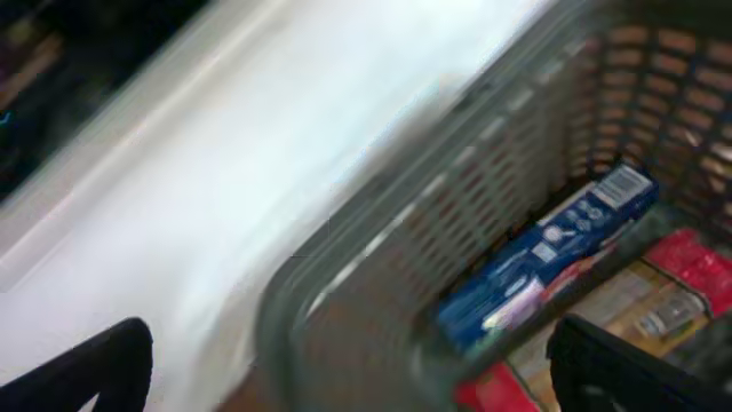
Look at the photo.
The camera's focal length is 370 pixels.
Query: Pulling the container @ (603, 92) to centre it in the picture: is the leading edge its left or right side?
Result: Left.
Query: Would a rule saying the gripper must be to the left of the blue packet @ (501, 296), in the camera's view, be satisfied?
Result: Yes.
